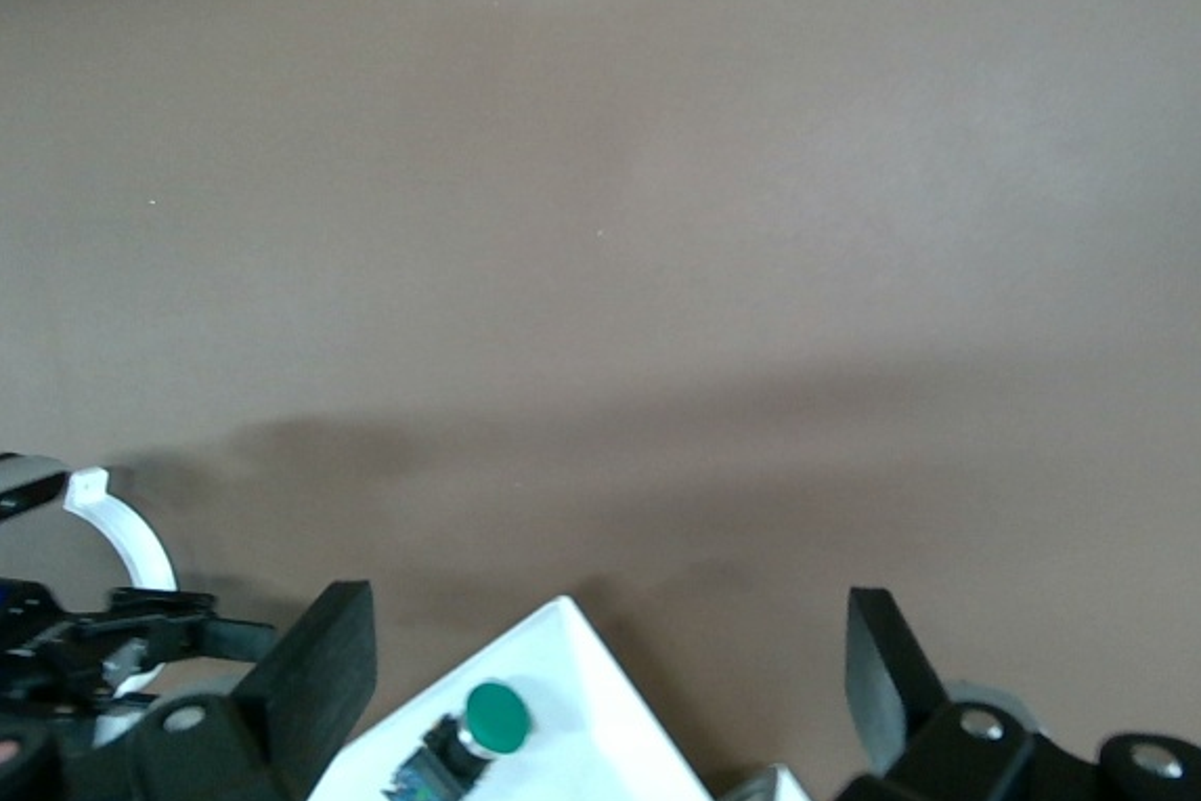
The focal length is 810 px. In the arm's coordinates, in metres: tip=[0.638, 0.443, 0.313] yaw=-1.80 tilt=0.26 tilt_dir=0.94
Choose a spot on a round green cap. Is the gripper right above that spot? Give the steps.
Round green cap: at (495, 713)
Going straight down, the gripper lands at: (778, 405)
Gap right in the picture ≈ -0.138 m
Gap up in the picture ≈ -0.150 m
Picture right, in the arm's axes = (cos(yaw), sin(yaw)) = (cos(-1.80), sin(-1.80)) = (-0.227, -0.974)
Picture up, in the arm's axes = (-sin(yaw), cos(yaw)) = (0.974, -0.227)
Move = gap right * picture right + gap up * picture up = -0.138 * (-0.227, -0.974) + (-0.150) * (0.974, -0.227) = (-0.115, 0.168) m
Goal = tip + move = (0.638, 0.443) + (-0.115, 0.168) = (0.523, 0.611) m
Length of the move = sqrt((-0.115)^2 + 0.168^2) = 0.204 m
Lined up (within 0.02 m)? 0.204 >= 0.02, so no
